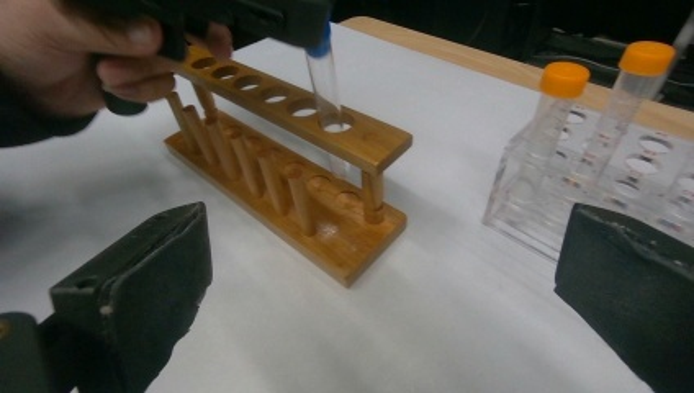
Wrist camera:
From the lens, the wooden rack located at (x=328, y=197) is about 27.5cm away.
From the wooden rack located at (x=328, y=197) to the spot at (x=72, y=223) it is 21.7cm.
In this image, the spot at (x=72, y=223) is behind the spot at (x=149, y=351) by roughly 22.9cm.
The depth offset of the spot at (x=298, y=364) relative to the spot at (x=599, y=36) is -159.3cm.
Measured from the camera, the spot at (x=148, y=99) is 21.5cm away.
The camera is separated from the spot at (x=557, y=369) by 19.3cm.
